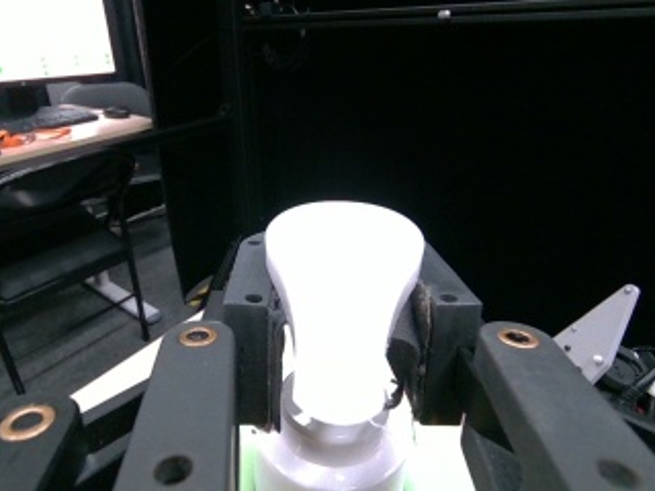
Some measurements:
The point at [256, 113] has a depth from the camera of 1441 mm.
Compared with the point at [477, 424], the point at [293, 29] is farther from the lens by 1163 mm.
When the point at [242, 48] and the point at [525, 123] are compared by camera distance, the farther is the point at [242, 48].
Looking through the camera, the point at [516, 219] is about 1178 mm away.
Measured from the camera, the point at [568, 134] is 1033 mm away.
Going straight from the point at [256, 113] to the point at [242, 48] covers 206 mm.
